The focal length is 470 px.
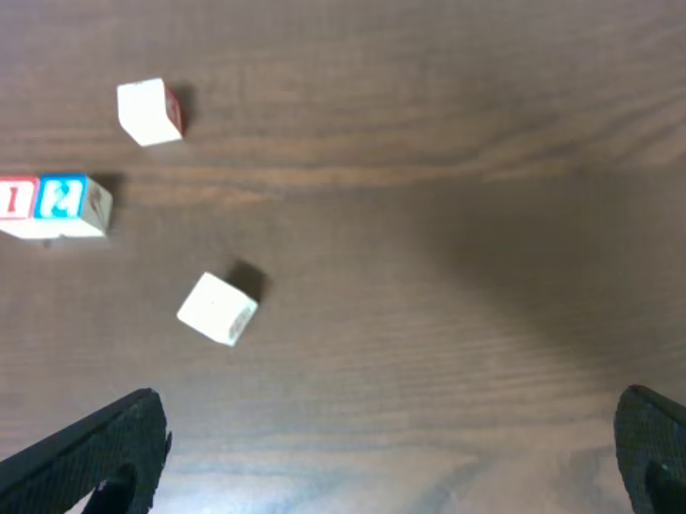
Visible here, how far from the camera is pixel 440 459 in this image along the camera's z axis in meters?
0.269

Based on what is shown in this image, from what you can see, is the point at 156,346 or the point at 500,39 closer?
the point at 156,346

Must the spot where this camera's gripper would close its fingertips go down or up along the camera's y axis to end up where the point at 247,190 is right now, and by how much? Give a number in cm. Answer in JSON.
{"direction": "up", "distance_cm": 8.0}

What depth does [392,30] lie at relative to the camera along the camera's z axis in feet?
1.173

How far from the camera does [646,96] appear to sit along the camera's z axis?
1.065 ft

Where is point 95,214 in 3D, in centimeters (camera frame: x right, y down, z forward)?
(-15.9, -2.7, 31.3)

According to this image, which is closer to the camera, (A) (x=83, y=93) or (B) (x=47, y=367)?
(B) (x=47, y=367)

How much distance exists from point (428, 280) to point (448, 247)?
1.04 inches

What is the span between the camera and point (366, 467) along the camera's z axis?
0.271 m

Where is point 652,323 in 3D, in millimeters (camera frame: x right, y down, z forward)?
(198, 43, 279)

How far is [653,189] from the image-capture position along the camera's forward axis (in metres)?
0.304

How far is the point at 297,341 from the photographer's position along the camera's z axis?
0.295 metres

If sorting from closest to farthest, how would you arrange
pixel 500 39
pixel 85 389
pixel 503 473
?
pixel 503 473, pixel 85 389, pixel 500 39

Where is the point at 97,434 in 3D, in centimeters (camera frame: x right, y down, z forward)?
(-4.2, 3.0, 8.3)

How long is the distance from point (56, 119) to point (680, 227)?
1.481 feet

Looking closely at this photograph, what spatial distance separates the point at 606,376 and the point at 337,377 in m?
0.166

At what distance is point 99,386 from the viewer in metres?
0.298

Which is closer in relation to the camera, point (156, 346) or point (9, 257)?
point (156, 346)

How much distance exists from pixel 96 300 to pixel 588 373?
1.038 ft

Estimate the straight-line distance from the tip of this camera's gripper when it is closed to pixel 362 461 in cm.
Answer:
19.7

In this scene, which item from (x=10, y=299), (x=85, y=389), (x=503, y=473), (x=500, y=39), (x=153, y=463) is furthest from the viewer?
(x=500, y=39)

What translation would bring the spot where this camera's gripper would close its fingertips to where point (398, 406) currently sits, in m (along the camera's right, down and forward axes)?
(0.026, 0.056, 0.184)

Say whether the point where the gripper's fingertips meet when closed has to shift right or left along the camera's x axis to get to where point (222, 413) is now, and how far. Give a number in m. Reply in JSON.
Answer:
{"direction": "left", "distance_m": 0.080}

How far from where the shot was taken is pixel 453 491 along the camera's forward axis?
263 millimetres

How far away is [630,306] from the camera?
283 mm

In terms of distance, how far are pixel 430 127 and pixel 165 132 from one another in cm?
18.7

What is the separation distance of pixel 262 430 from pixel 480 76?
290 mm
